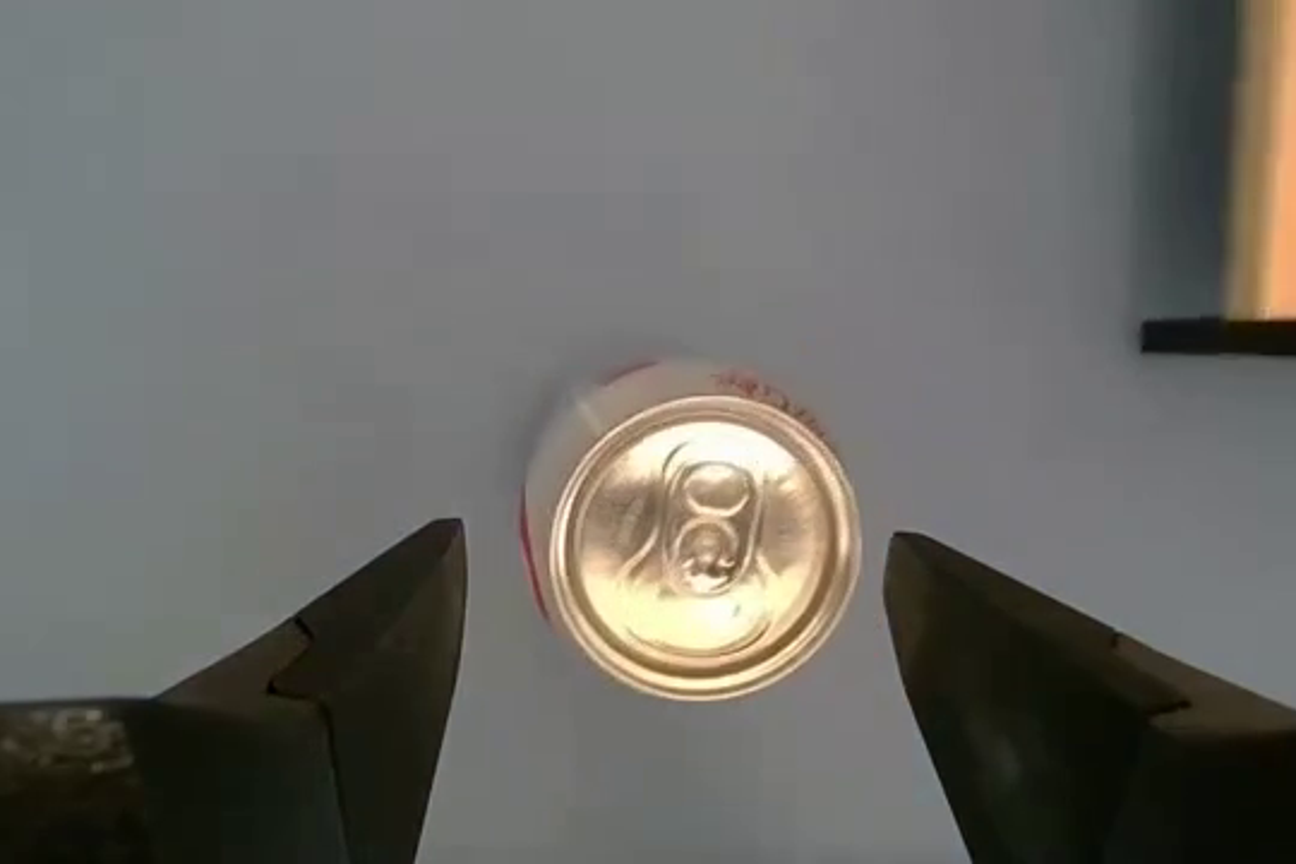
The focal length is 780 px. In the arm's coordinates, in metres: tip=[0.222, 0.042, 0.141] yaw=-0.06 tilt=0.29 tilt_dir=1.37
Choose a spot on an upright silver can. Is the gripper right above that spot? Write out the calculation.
Upright silver can: at (682, 529)
Where the gripper would land: (671, 537)
Gap right in the image ≈ 0.002 m
Gap up in the image ≈ 0.001 m
Image right, in the arm's axes = (cos(yaw), sin(yaw)) = (cos(-0.06), sin(-0.06)) = (0.998, -0.060)
Image up, in the arm's axes = (-sin(yaw), cos(yaw)) = (0.060, 0.998)
Move = gap right × image right + gap up × image up = 0.002 × (0.998, -0.060) + 0.001 × (0.060, 0.998) = (0.002, 0.001) m
Target = tip + move = (0.222, 0.042) + (0.002, 0.001) = (0.224, 0.043) m
Distance to move = √(0.002² + 0.001²) = 0.002 m
Lined up (within 0.02 m)? 0.002 < 0.02, so yes
